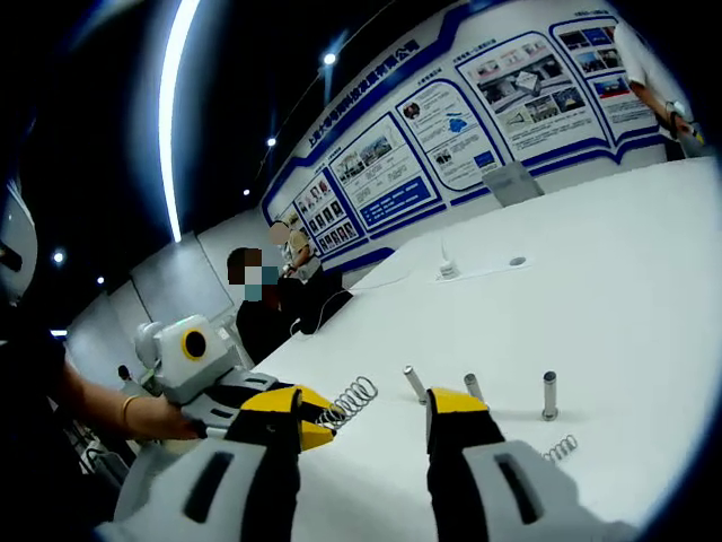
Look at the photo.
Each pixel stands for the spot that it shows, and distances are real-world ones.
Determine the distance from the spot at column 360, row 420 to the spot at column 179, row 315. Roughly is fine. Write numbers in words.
Four hundred seventy-one centimetres
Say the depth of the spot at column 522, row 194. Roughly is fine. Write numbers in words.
One hundred fourteen centimetres
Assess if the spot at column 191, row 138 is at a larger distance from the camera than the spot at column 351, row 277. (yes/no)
No
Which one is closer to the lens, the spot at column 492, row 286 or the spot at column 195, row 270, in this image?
The spot at column 492, row 286
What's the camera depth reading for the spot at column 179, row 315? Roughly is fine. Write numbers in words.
Three hundred forty-two centimetres
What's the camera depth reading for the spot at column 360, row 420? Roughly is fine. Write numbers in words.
Twenty-eight centimetres
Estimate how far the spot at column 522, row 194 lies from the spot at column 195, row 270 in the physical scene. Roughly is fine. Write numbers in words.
Five hundred two centimetres
